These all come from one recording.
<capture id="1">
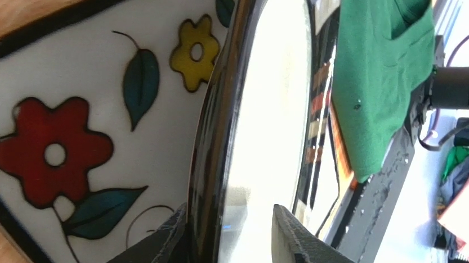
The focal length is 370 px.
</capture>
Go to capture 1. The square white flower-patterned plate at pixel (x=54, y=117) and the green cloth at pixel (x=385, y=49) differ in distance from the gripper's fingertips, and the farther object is the green cloth.
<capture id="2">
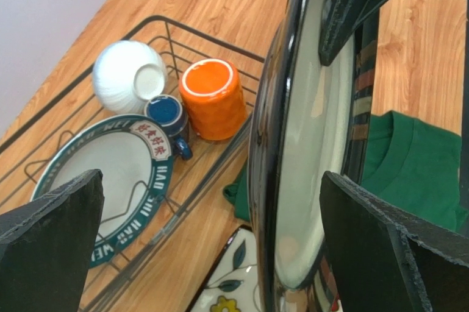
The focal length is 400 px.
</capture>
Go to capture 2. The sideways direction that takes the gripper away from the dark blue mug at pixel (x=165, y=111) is right.
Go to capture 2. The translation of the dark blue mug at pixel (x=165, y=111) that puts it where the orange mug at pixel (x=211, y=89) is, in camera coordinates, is 2.4 inches to the right, 1.1 inches up and 0.2 inches back.
